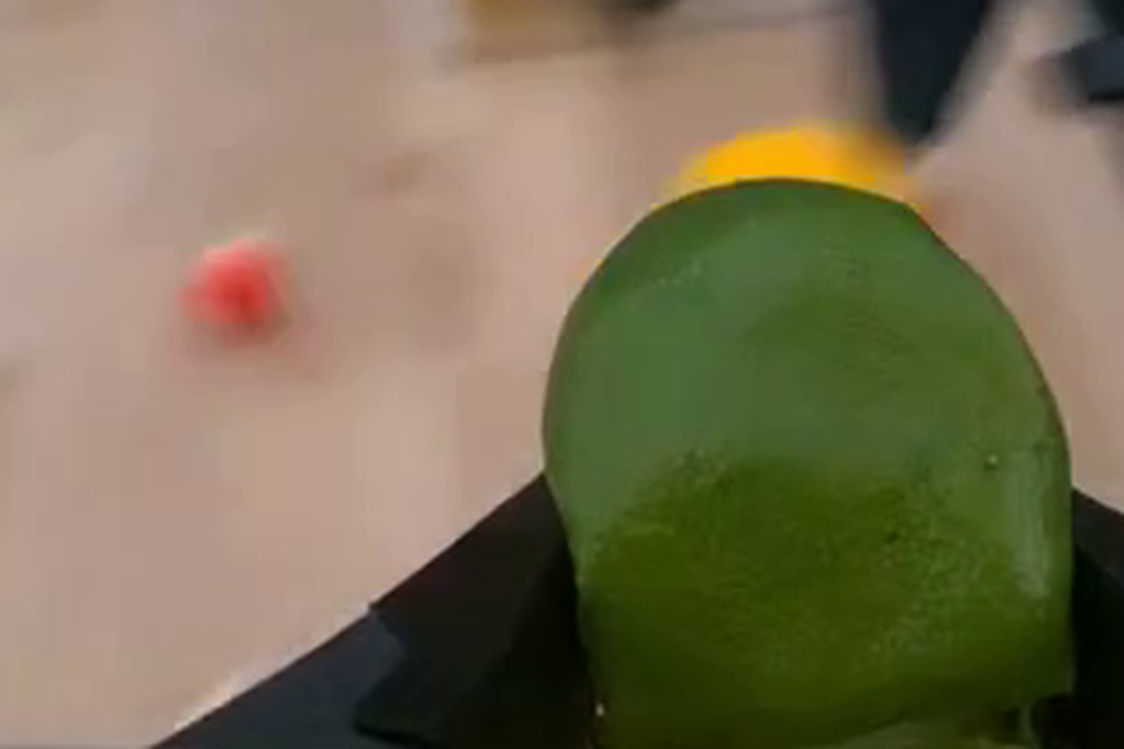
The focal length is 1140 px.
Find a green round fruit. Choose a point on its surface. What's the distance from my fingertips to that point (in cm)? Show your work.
Where the fingertips would meet: at (793, 538), depth ≈ 11.0 cm
Green round fruit: at (807, 449), depth ≈ 7.8 cm
Forward = object depth - fingertip depth = 7.8 - 11.0 = -3.2 cm
Right of the fingertips ≈ -0.2 cm
Down from the fingertips ≈ -1.2 cm
Total distance = √(forward² + right² + down²) = √((-3.2)² + (-0.2)² + (-1.2)²) = 3.4 cm
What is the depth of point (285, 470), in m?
0.330
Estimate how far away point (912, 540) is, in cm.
7.6
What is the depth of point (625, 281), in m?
0.087
